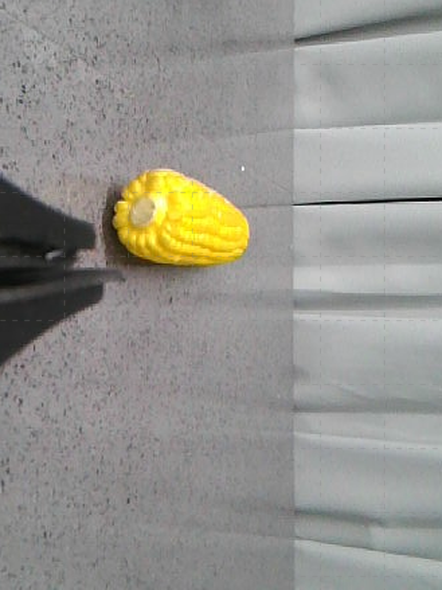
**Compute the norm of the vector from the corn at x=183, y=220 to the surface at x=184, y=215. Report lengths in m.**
0.003 m

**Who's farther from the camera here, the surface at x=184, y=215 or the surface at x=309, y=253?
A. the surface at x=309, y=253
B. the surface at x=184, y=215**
A.

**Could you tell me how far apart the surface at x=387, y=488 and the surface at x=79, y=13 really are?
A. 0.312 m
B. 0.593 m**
B.

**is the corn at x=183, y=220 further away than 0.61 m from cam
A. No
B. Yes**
A.

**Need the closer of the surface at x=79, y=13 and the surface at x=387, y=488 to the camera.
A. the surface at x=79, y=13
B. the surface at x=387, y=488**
A.

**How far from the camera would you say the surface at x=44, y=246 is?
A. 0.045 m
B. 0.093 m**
B.

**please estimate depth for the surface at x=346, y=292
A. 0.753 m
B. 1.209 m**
A.

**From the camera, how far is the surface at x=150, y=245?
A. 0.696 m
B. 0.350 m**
B.

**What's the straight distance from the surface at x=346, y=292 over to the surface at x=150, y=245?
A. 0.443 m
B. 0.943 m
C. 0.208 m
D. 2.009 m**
A.

